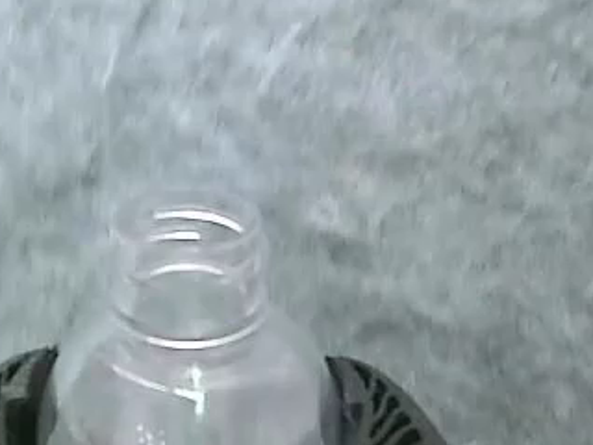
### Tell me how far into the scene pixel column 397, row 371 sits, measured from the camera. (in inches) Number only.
8.5

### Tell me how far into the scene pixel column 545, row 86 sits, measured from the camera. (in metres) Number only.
0.246

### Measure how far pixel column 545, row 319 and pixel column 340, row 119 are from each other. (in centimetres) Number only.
7.7

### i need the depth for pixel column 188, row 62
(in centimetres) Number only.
23.2

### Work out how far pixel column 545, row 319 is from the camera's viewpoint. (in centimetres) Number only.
22.6

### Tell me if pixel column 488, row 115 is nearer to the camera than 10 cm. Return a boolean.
false

